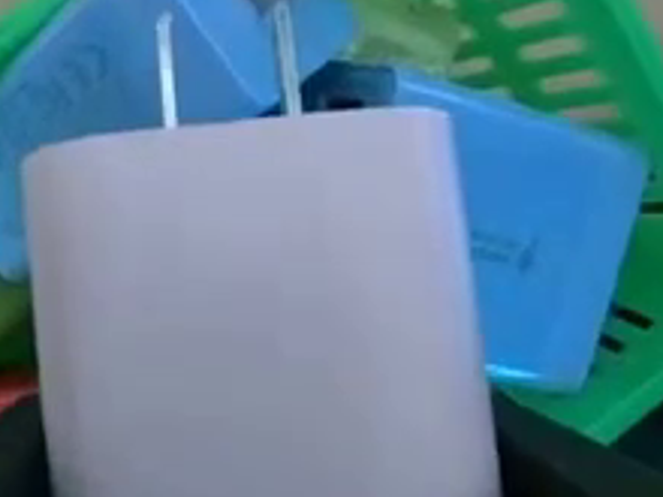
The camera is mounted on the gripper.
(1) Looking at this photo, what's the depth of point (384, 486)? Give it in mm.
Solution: 84 mm.
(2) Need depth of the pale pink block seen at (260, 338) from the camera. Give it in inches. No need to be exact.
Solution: 3 in.
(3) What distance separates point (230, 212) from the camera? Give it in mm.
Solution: 87 mm.
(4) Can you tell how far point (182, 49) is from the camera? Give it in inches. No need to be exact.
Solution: 5 in.
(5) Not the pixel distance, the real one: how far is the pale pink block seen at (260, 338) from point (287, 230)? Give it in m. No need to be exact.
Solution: 0.01 m.
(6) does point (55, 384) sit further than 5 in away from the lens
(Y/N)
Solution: N.
